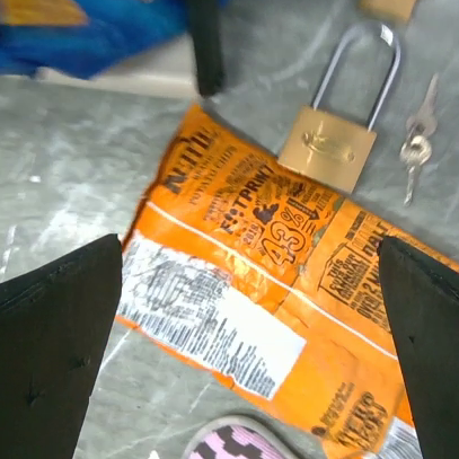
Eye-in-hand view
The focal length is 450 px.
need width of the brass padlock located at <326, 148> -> Roughly 4.6 centimetres
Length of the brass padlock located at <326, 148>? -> Roughly 11.9 centimetres
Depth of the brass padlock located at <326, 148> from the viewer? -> Roughly 30.3 centimetres
